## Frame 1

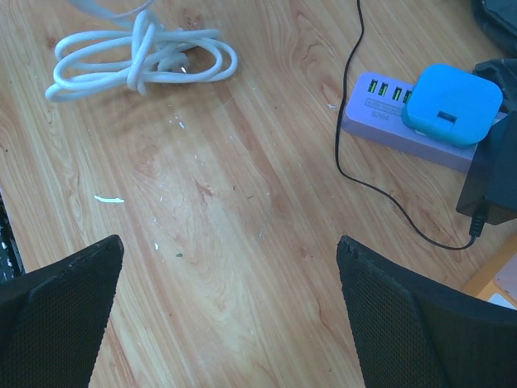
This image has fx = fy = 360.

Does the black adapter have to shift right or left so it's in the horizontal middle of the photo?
left
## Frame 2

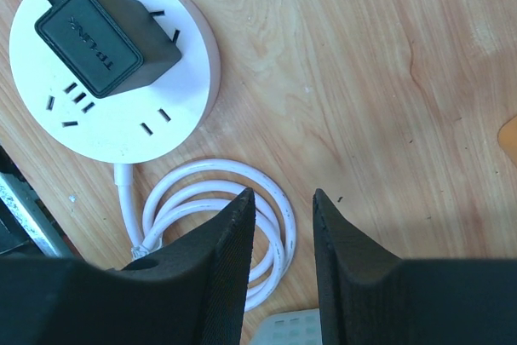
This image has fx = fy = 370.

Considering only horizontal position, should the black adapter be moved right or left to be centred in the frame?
right
